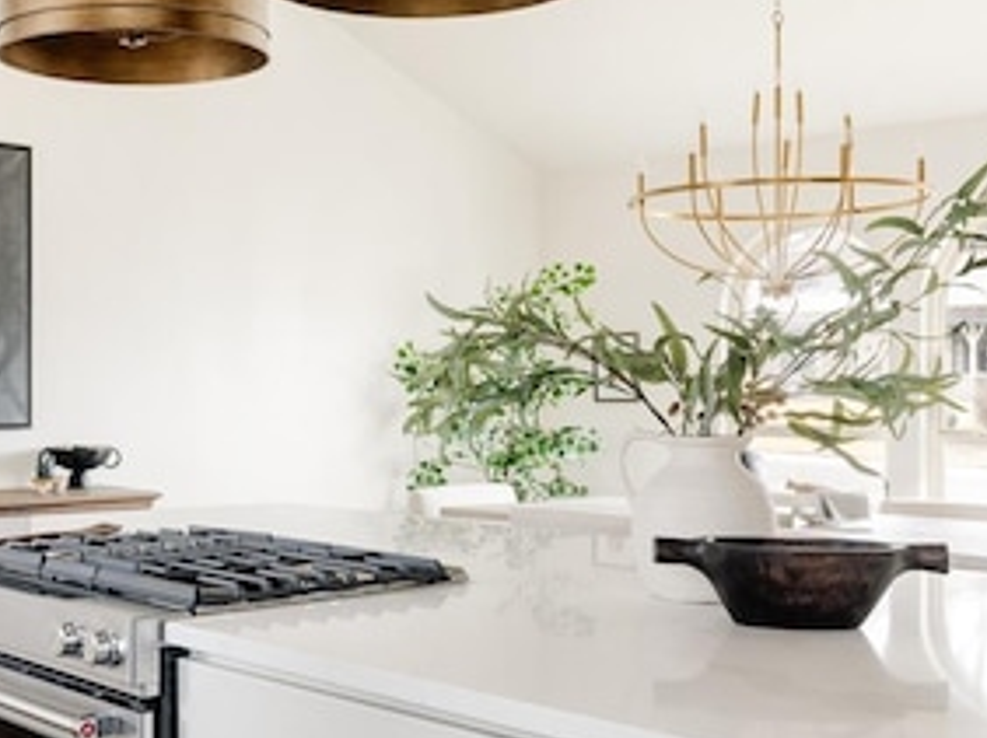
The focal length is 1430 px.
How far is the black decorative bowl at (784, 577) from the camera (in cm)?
171.6
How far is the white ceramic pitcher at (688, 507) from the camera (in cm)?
192.1
